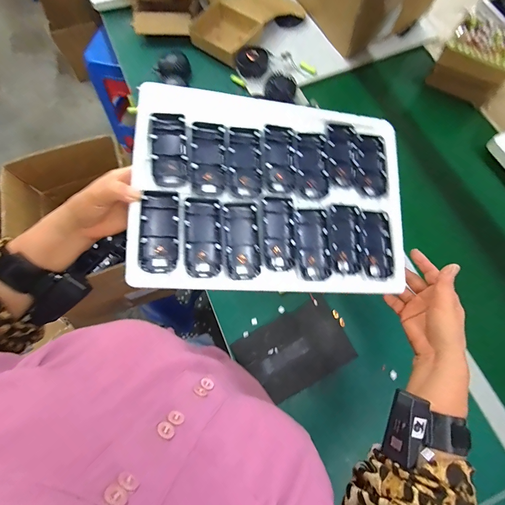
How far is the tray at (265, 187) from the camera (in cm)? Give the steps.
Edges: (132, 183), (399, 183)
Actual size ≈ 34.4 cm
Size in pixels = 399 - 132 = 267 px
Focal length ≈ 290 px
Depth = focal length * actual size / size in pixels = 290 * 34.4 / 267 = 37.4 cm
